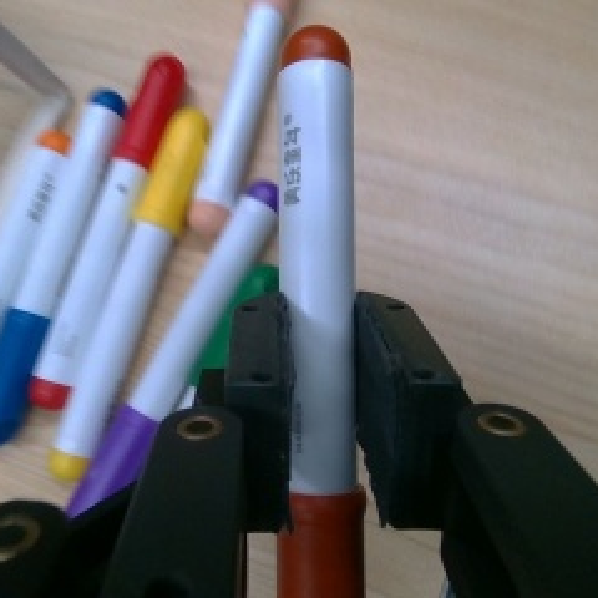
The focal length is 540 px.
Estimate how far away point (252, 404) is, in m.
0.08
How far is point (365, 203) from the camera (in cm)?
19.7
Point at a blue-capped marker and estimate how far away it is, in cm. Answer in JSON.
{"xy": [1, 407], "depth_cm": 18.1}
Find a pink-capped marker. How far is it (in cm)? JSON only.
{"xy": [265, 31], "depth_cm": 20.2}
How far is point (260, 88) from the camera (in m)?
0.20
